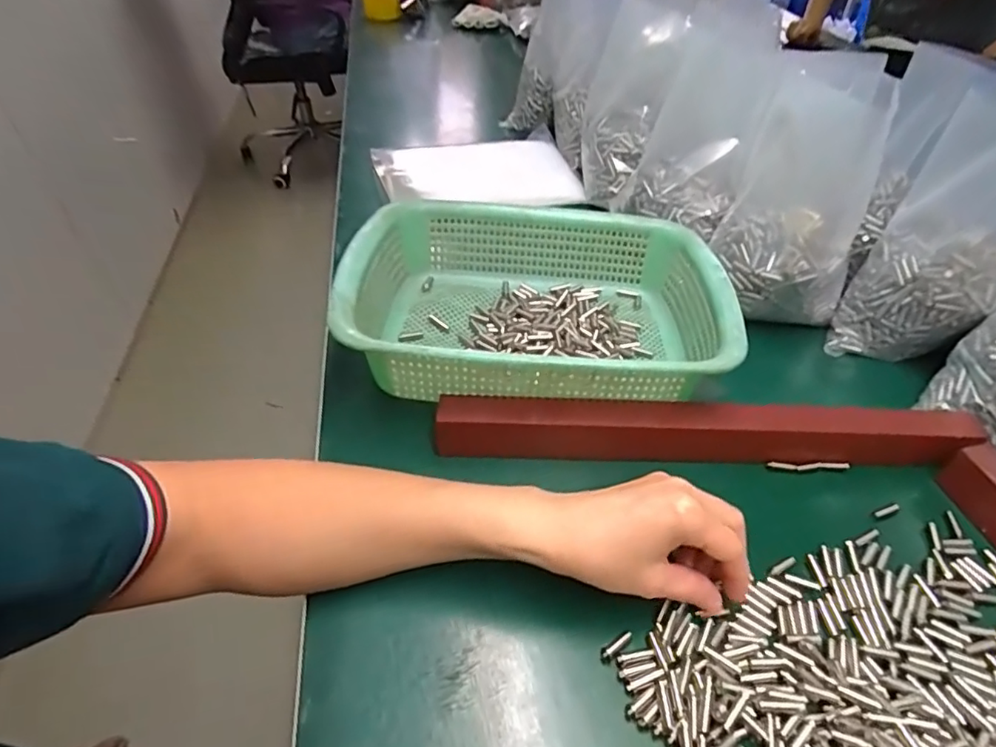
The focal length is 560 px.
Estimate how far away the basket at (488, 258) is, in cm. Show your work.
Edges: (329, 300), (739, 300)
Actual span ≈ 34.5 cm
Span in pixels = 739 − 329 = 410 px
Depth = focal length × actual span / span in pixels = 560 × 34.5 / 410 = 47.1 cm
